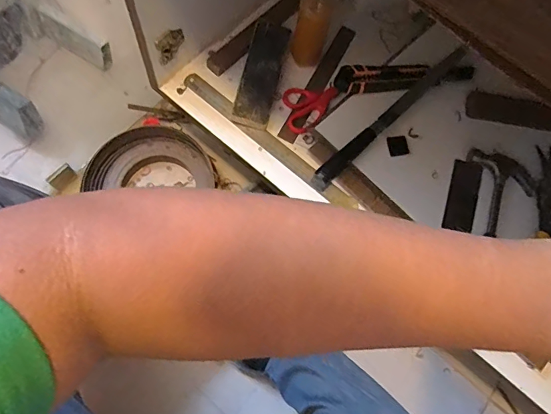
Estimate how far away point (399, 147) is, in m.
0.649
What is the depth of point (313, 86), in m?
0.723
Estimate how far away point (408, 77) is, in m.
0.669
